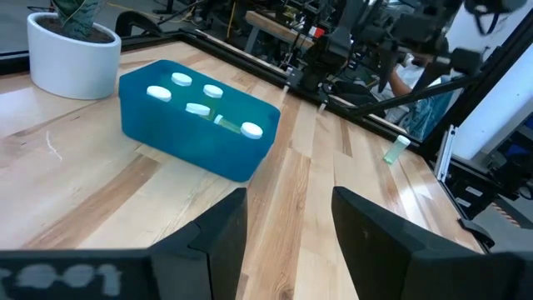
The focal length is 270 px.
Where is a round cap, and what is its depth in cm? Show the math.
Location: (252, 132)
Endpoints: (241, 125), (261, 135)
Size in pixels = √((261 − 241)² + (135 − 125)²) = 22 px
Actual size ≈ 2.7 cm
Distance from the camera = focal length × actual size ÷ size in pixels = 270 × 2.7 ÷ 22 = 33.1 cm
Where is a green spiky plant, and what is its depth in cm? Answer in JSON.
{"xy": [77, 12], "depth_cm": 30.6}
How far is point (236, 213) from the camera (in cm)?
8.4
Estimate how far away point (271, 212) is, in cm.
32.4
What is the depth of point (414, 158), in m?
0.70
